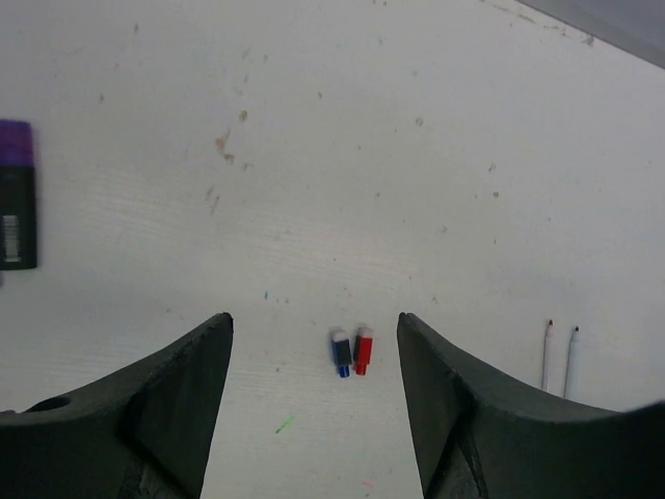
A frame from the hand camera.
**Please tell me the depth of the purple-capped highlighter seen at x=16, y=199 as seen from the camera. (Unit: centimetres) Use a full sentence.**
In this image, the depth of the purple-capped highlighter seen at x=16, y=199 is roughly 27.7cm.

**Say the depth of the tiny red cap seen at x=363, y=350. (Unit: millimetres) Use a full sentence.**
From where the picture was taken, the tiny red cap seen at x=363, y=350 is about 352mm away.

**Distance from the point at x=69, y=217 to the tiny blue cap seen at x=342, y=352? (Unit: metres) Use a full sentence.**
As the crow flies, the tiny blue cap seen at x=342, y=352 to the point at x=69, y=217 is 0.238m.

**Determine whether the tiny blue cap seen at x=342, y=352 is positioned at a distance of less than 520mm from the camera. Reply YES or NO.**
YES

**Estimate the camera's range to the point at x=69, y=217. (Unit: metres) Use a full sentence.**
From the viewpoint of this photo, the point at x=69, y=217 is 0.299m away.

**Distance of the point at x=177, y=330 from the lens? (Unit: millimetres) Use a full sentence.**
The point at x=177, y=330 sits 320mm from the camera.

